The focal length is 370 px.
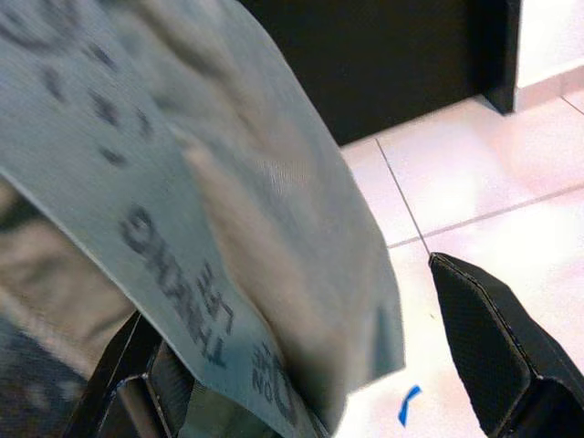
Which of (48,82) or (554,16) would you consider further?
(554,16)

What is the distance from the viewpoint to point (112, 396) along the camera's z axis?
6.6cm

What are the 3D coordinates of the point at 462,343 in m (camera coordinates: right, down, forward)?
(0.043, 0.034, 0.094)

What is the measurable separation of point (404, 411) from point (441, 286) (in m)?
0.768

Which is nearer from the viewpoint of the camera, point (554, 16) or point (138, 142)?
point (138, 142)

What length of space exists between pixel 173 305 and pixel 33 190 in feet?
0.105

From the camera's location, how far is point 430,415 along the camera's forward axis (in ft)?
2.382

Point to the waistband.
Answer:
[210,274]

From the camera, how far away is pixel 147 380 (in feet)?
0.227

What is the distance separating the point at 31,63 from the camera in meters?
0.065

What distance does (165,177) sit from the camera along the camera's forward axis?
0.081 meters

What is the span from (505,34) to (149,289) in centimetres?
121.5

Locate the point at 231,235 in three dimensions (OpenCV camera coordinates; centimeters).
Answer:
(-1.9, 0.7, 11.1)

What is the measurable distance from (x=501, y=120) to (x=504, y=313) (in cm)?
122.9

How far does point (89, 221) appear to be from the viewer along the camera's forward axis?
0.208ft

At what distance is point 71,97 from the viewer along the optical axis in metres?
0.069

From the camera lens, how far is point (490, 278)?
0.092m

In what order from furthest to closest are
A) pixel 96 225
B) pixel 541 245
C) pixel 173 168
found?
pixel 541 245 > pixel 173 168 > pixel 96 225
